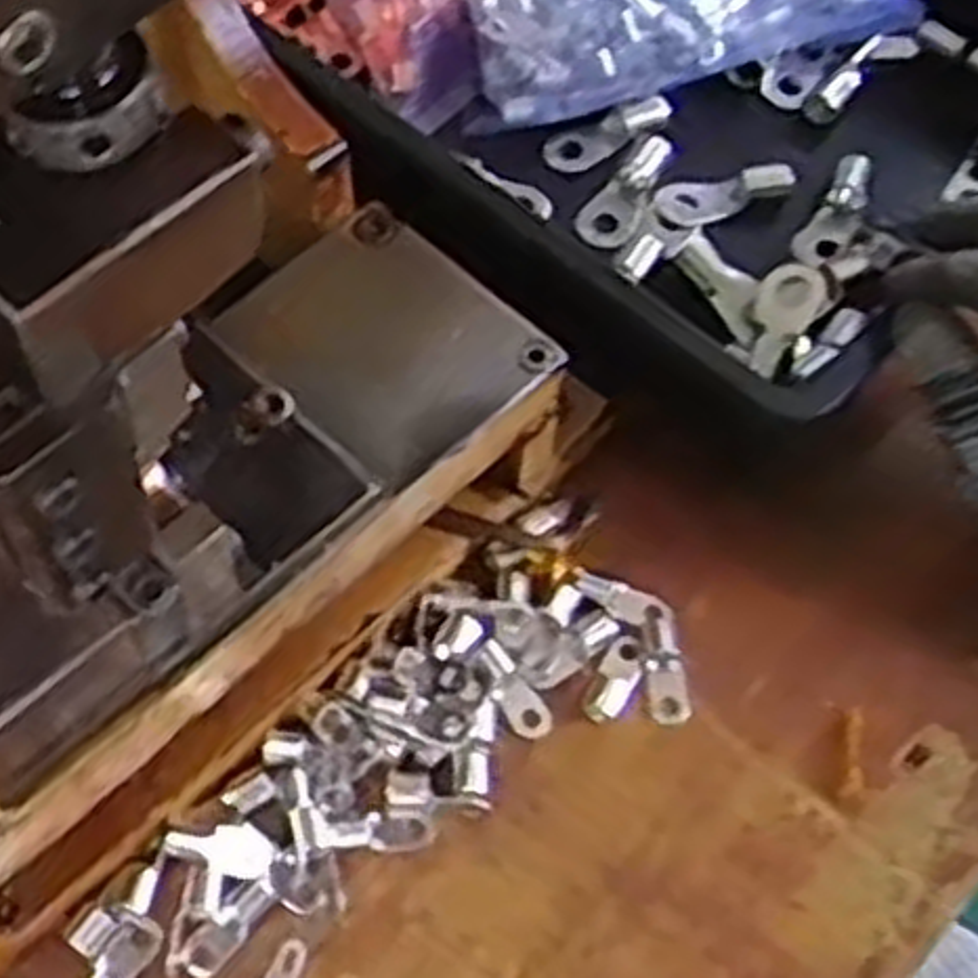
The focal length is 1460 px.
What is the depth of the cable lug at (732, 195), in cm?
56.9
